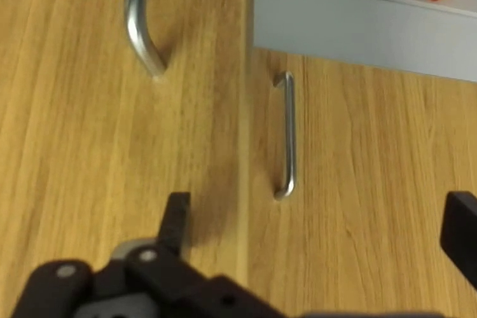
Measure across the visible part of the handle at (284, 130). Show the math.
Real size ≈ 10.7 cm
Opposite edges: (284, 71), (285, 198)
Size in pixels = sqrt((285 - 284)^2 + (198 - 71)^2) = 127 px
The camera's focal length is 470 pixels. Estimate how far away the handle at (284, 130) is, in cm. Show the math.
Depth = focal length * real size / size in pixels = 470 * 10.7 / 127 = 39.6 cm
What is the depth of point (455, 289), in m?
0.386
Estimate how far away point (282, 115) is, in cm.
40.1
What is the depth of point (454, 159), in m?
0.430
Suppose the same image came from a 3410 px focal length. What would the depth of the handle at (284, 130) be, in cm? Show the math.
Depth = focal length * real size / size in pixels = 3410 * 10.7 / 127 = 287.3 cm
